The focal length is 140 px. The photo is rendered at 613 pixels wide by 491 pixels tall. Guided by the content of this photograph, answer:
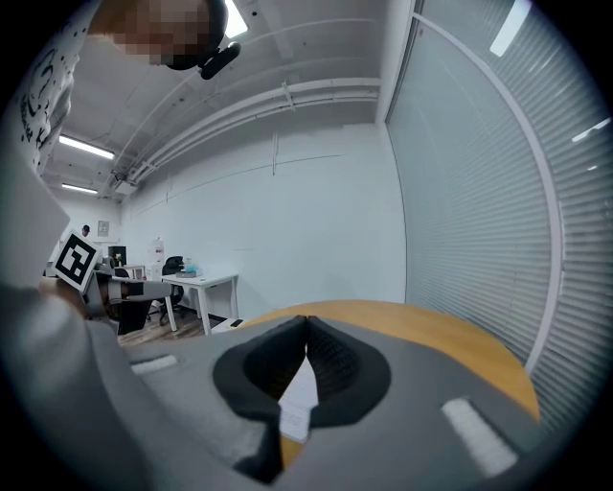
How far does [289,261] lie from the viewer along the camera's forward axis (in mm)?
1662

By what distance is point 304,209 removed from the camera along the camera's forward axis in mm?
1648

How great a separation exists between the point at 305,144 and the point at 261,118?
1.07 m

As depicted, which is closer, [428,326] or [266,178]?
[428,326]

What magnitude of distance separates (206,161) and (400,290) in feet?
11.33

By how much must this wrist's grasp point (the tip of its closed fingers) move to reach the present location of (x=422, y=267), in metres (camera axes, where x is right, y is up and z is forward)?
(0.851, -0.102, 0.771)

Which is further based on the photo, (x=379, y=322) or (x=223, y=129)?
(x=223, y=129)

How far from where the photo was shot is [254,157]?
1.84m

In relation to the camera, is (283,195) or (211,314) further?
(211,314)

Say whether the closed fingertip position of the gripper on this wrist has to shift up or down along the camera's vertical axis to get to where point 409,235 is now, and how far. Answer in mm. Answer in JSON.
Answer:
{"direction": "up", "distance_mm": 141}

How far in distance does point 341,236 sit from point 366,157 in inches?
40.01

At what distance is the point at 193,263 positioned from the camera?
2.00 metres

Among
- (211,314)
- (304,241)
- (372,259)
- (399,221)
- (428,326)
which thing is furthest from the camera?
(211,314)

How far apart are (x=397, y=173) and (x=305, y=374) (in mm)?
1608

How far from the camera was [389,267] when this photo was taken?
4.630ft

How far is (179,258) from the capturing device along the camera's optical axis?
1.81 meters

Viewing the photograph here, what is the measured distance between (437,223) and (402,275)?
0.65 m

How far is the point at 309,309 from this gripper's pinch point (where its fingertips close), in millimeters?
715

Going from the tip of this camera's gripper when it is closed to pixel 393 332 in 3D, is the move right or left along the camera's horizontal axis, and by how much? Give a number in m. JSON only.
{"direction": "right", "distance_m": 0.342}

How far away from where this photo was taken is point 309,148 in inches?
65.92

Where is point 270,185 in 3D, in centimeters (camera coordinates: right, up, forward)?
(-46.8, 77.8, 175.7)

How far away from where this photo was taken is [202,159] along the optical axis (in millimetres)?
2099

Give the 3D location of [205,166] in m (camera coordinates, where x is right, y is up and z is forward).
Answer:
(-1.797, 1.407, 2.061)

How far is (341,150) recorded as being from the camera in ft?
5.19

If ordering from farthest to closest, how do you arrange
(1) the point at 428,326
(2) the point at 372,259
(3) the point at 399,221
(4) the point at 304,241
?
1. (4) the point at 304,241
2. (2) the point at 372,259
3. (3) the point at 399,221
4. (1) the point at 428,326

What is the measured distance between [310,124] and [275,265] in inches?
79.05

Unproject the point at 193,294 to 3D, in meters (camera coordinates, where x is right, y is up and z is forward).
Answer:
(-1.907, -0.832, 2.007)
